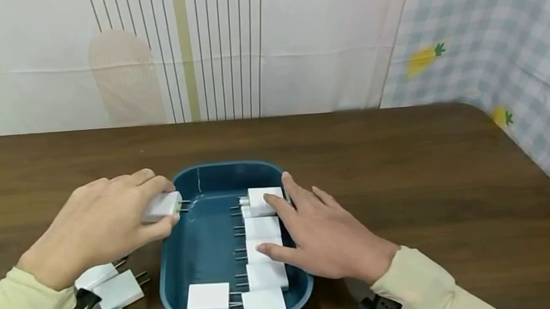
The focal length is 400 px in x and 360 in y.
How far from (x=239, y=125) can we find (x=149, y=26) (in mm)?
249

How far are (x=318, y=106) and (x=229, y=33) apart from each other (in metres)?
0.243

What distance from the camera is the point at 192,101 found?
2.276 feet

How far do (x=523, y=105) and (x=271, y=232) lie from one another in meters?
0.493

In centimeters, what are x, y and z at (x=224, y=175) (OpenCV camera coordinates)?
(-8.2, 3.7, 63.6)

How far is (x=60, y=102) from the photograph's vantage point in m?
0.654

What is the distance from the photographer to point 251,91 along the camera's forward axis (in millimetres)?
710

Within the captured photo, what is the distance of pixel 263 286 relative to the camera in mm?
470

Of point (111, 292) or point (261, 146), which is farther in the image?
point (261, 146)

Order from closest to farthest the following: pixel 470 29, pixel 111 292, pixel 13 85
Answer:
pixel 111 292, pixel 13 85, pixel 470 29

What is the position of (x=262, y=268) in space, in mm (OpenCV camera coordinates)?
(-16, 153, 486)

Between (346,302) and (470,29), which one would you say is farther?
(470,29)

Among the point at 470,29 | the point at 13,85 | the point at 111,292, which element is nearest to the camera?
the point at 111,292

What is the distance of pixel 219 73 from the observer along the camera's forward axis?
666mm

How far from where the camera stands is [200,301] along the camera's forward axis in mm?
451

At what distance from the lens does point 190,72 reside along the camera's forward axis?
2.128 ft

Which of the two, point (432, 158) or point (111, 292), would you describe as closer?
point (111, 292)

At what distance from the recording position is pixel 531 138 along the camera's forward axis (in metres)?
0.673

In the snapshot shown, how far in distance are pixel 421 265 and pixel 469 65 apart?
1.727ft

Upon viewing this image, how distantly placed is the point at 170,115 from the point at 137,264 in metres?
0.319

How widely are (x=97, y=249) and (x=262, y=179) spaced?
0.998ft

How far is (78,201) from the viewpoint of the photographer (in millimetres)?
381

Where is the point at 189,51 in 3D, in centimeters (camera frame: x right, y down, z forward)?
(-13.7, -18.2, 61.7)
